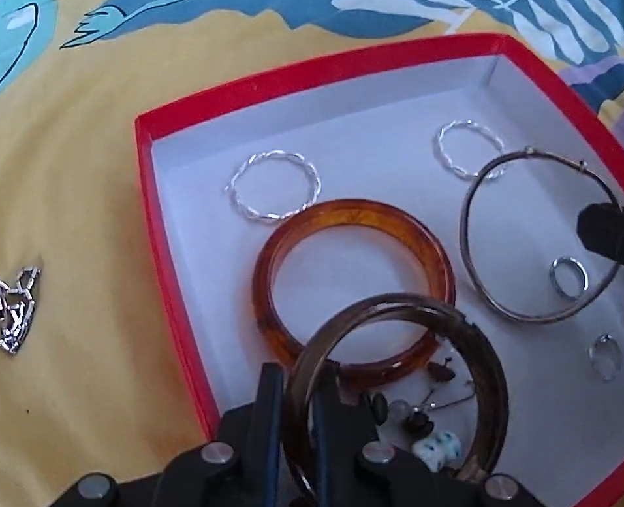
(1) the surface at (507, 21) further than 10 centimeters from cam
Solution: Yes
